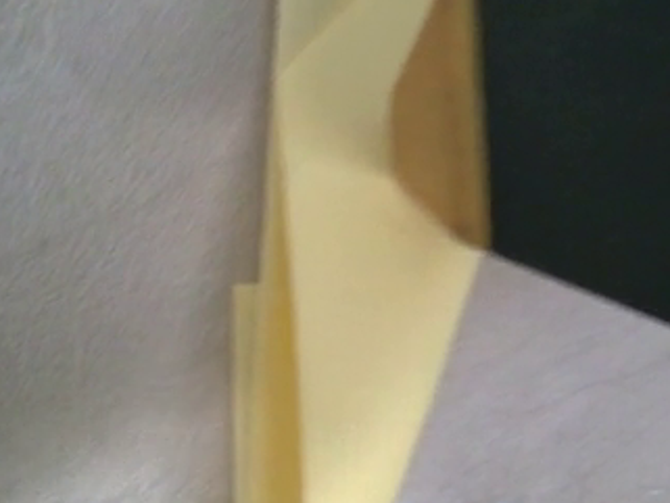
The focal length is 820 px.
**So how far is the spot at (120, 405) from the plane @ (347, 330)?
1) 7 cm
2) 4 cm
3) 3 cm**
2) 4 cm

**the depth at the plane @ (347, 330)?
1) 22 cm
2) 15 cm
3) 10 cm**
2) 15 cm

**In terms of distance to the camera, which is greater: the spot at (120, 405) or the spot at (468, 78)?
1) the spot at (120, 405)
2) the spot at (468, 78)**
1) the spot at (120, 405)

